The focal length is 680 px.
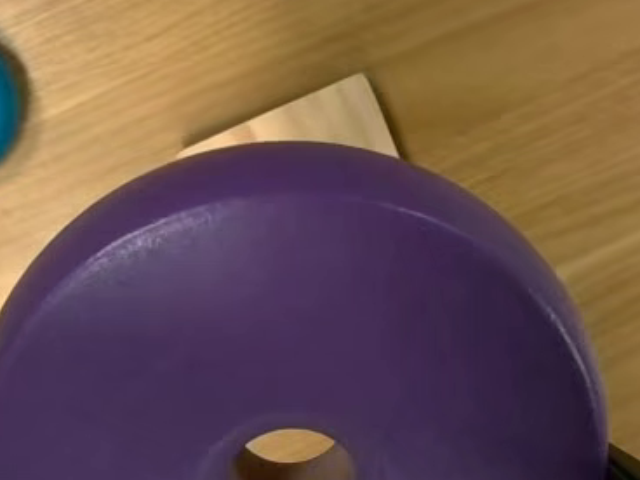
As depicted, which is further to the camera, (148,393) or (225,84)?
(225,84)

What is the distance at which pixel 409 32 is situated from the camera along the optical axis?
0.965ft

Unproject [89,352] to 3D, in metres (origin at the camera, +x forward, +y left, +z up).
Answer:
(0.068, 0.024, -0.012)

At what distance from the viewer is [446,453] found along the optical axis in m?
0.07

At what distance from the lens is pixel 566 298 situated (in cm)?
7.9

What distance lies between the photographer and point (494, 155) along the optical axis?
1.009ft

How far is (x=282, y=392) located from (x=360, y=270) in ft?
0.05

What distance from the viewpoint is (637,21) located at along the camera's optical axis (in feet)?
1.00

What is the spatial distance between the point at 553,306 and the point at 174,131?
23.9 cm

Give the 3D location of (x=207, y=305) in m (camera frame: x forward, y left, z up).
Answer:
(0.068, 0.011, -0.007)

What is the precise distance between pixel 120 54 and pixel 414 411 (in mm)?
248

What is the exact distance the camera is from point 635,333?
330 mm

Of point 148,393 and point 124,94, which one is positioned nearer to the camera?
point 148,393

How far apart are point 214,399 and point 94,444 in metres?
0.01

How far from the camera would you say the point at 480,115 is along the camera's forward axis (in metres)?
0.30

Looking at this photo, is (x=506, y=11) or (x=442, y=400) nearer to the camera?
(x=442, y=400)

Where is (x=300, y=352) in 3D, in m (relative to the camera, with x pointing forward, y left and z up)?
(0.070, 0.002, -0.012)

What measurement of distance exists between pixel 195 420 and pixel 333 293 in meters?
0.02

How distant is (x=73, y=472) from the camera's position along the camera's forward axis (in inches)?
2.85

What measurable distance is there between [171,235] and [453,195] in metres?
0.03

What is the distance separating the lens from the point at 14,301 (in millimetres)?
73
